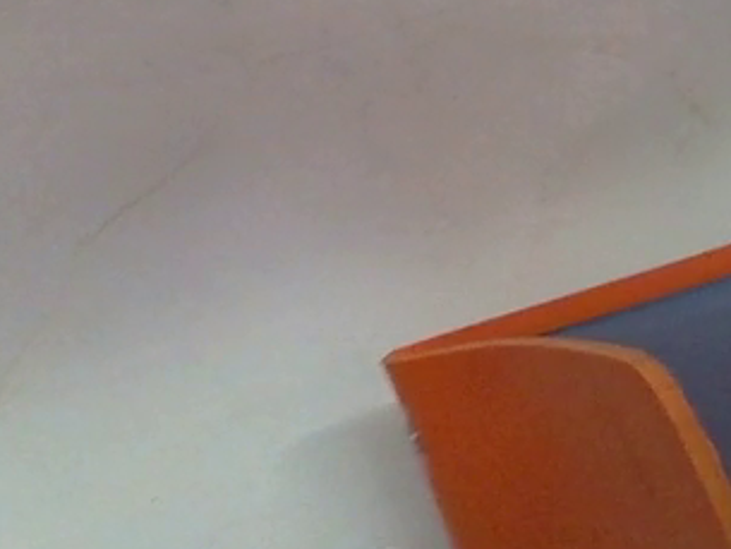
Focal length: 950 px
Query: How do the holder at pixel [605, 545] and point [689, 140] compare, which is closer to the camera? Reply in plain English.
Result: Going with the holder at pixel [605, 545].
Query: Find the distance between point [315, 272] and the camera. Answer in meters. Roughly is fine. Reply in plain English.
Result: Its depth is about 0.20 m.
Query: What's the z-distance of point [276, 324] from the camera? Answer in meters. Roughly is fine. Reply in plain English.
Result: Point [276, 324] sits about 0.20 m away.
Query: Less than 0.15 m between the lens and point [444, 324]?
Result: No.
